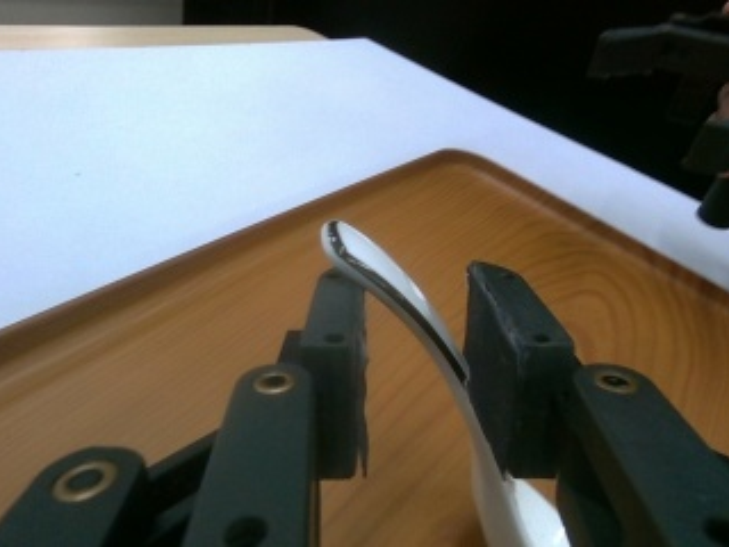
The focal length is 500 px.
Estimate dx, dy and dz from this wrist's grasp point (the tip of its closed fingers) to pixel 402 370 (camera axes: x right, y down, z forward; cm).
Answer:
(0.4, 3.1, 8.3)

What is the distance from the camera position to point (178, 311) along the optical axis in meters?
0.188

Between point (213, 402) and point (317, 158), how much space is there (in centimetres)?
20.5

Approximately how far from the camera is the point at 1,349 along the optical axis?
149 millimetres

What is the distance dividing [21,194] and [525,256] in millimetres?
264

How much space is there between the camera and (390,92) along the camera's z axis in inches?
18.99

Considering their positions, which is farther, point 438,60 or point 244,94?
point 438,60

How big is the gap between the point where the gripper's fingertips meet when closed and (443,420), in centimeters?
8.5

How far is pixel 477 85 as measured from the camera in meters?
1.188

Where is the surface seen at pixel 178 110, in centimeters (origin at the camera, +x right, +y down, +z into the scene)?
(-12.1, -10.7, 32.3)

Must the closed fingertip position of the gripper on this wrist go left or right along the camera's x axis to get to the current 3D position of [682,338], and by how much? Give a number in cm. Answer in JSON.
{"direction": "right", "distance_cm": 17.1}

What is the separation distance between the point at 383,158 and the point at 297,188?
93 millimetres

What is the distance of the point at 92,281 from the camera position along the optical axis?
19.2 cm

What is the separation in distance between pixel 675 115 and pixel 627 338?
5.93 inches

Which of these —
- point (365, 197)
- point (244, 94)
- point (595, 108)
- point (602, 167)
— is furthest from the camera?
point (595, 108)

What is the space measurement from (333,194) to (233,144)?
0.084m

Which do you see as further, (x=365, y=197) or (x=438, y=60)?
(x=438, y=60)

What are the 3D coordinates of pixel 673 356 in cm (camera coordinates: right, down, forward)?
(16.5, 4.4, 26.1)

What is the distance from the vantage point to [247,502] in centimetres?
4.7

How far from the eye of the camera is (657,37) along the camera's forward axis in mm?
273

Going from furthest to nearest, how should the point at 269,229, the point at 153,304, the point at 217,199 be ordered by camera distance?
the point at 217,199
the point at 269,229
the point at 153,304

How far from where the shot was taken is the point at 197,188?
26.1cm

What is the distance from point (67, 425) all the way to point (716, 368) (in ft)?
0.997

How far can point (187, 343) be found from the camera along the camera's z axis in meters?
0.178

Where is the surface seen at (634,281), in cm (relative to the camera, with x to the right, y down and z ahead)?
(17.4, 0.5, 31.6)

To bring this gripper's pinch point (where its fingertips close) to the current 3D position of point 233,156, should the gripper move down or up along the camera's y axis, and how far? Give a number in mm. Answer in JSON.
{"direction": "up", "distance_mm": 78}

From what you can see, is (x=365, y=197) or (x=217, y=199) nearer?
(x=217, y=199)
